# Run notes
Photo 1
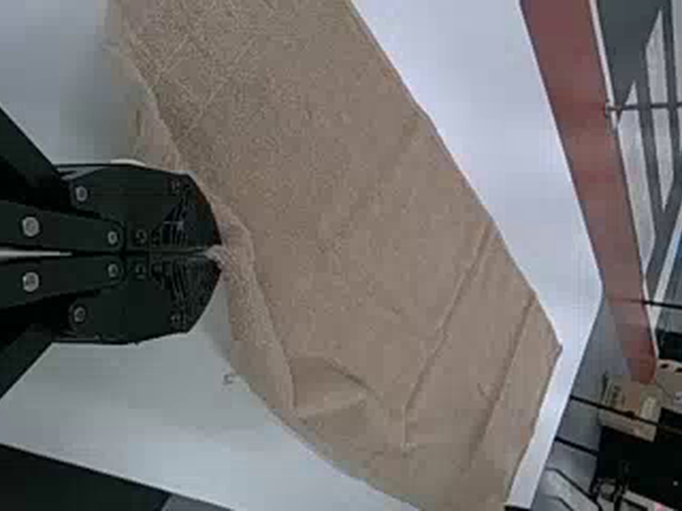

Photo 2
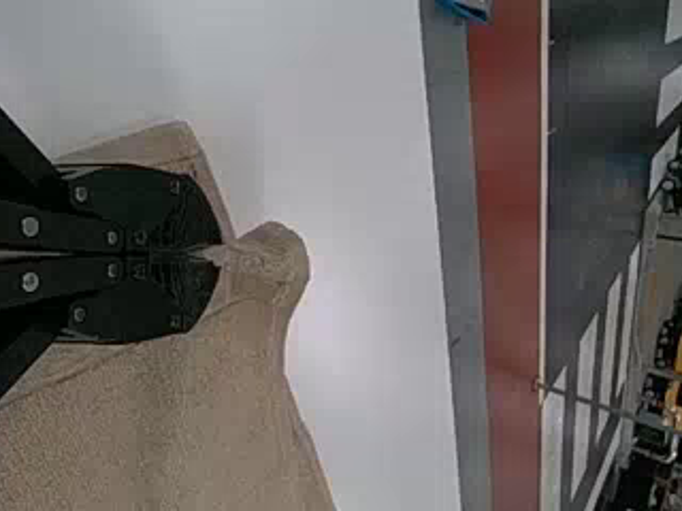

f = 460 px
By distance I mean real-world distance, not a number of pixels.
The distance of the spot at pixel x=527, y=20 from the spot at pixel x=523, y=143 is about 0.64 meters.
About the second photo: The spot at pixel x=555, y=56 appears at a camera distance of 2.69 meters.
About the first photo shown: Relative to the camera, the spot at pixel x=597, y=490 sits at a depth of 4.38 meters.
